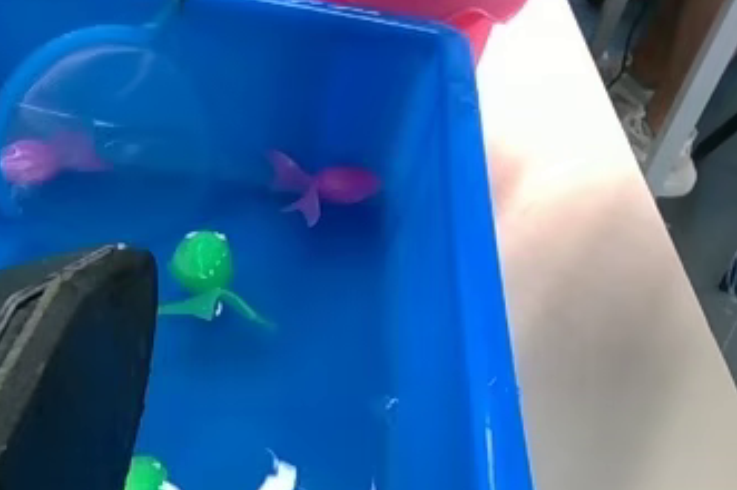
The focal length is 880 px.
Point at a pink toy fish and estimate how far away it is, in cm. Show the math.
Pixel: (337, 183)
Edge pixels: (312, 226), (324, 169)
Apparent size = sqrt((324 - 312)^2 + (226 - 169)^2) = 58 px
Actual size: about 1.9 cm
Distance = focal length * actual size / apparent size = 880 * 1.9 / 58 = 28.8 cm
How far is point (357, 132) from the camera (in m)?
0.284
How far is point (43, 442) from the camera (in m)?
0.064
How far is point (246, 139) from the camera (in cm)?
28.3
